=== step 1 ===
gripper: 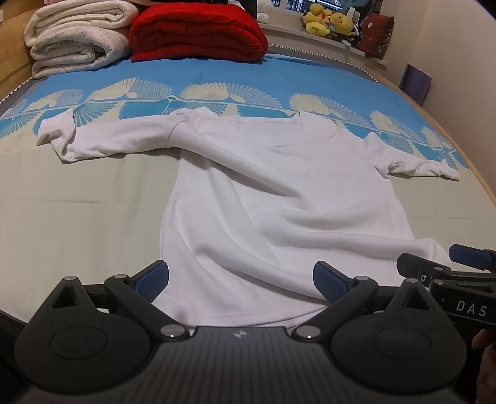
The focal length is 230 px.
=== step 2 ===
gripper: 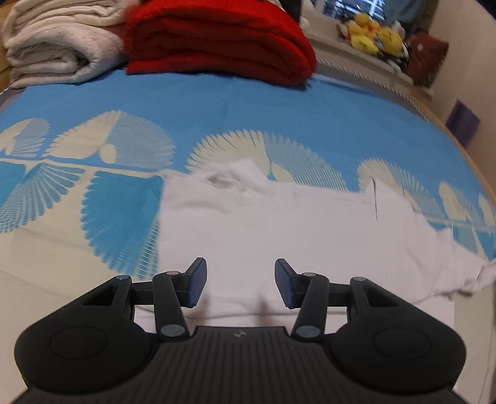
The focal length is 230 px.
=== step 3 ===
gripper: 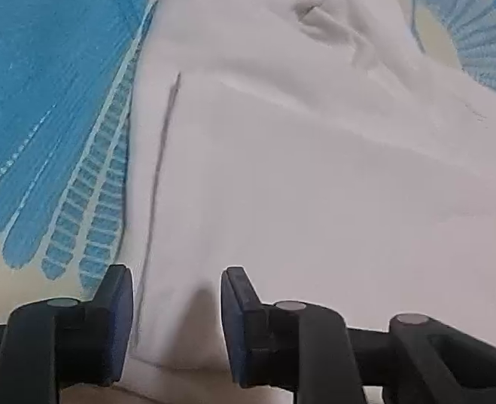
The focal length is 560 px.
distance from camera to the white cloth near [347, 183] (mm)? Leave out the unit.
261

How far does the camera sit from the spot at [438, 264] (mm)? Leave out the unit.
275

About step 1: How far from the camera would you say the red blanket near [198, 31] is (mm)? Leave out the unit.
724

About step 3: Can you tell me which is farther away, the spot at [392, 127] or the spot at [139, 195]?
spot at [392, 127]

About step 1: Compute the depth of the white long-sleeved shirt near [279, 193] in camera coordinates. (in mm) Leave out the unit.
333

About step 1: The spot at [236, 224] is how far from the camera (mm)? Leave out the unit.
296

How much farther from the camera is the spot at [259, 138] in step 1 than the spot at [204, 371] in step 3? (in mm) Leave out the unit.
229

